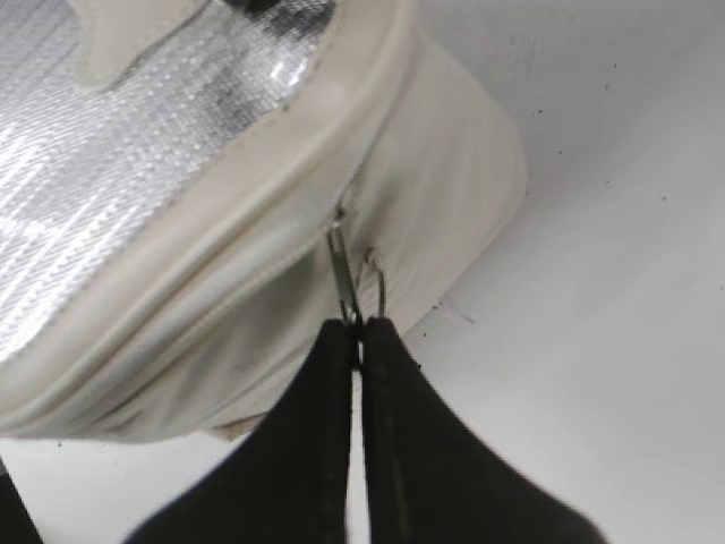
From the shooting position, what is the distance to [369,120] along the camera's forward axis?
0.097 metres

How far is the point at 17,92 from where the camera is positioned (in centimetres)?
13.2

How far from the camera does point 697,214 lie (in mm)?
188

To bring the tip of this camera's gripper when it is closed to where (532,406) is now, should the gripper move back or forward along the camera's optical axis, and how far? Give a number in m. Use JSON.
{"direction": "forward", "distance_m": 0.078}

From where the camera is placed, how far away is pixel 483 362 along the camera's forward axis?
0.208 meters

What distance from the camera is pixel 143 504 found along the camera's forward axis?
0.826ft

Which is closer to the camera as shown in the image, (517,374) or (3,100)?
(3,100)

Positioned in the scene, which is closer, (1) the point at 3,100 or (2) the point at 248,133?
(2) the point at 248,133

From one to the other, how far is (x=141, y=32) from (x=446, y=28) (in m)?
0.147

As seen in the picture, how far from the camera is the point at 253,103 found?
10.3 centimetres

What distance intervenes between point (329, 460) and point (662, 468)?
0.511ft

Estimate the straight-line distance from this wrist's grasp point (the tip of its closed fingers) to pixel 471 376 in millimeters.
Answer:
99

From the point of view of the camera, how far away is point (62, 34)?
13.0cm

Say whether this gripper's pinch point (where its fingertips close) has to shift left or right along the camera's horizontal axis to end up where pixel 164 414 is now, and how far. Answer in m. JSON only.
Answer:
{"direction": "left", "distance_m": 0.041}

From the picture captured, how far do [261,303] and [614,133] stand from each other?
15.2 cm

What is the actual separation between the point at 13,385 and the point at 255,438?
59 mm

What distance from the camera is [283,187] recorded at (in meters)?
0.095

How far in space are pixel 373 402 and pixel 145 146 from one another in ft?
0.220

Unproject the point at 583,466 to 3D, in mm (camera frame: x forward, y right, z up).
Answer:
(190, 74, -73)

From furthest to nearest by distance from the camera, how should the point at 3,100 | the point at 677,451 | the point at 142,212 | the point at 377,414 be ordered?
the point at 677,451
the point at 3,100
the point at 142,212
the point at 377,414

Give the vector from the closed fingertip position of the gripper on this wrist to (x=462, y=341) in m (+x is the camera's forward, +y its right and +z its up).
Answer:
(0.090, 0.038, -0.009)

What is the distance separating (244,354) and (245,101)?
5.5 cm

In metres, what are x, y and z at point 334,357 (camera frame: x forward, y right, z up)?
(0.100, -0.005, -0.019)

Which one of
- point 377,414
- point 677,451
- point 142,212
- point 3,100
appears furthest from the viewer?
point 677,451

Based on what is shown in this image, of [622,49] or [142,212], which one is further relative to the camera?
[622,49]

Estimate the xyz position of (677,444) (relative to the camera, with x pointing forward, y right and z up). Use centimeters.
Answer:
(18.1, 10.1, -6.2)

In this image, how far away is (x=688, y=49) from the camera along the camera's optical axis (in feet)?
0.643
